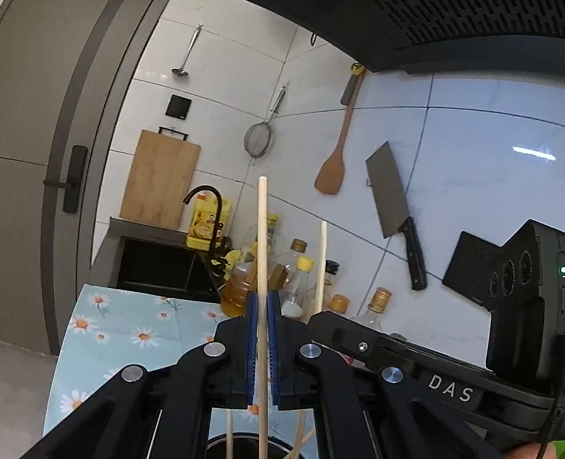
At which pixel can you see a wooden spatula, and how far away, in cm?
[333,161], 64.5 cm

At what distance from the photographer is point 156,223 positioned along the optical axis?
3.304 ft

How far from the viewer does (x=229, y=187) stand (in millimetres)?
1132

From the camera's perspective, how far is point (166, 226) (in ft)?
3.389

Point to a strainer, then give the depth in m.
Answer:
(259, 140), 0.987 m

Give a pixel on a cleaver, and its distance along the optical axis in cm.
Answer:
(391, 195), 47.5 cm

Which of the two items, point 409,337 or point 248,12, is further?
point 248,12

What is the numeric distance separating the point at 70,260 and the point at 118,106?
703mm

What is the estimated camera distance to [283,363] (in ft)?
0.244

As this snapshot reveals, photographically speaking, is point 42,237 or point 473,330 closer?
point 473,330

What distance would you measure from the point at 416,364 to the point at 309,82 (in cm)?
94.3

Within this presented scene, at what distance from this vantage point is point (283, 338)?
0.086m

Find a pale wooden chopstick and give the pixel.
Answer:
(262, 289)

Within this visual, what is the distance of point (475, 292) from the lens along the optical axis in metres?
0.308

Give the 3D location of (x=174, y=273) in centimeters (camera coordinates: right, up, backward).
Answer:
(-45.3, -18.5, -103.1)

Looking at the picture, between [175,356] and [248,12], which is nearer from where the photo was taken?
[175,356]

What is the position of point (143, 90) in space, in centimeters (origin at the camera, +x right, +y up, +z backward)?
(-53.8, 55.7, -83.3)

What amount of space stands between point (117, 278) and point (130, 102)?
0.687m

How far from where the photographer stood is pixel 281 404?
6.6 cm

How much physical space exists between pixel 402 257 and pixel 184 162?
88.2cm

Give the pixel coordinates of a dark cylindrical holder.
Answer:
(216,456)

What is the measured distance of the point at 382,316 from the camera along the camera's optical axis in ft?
1.478

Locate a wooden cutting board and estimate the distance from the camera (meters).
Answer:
[160, 178], 0.963 meters
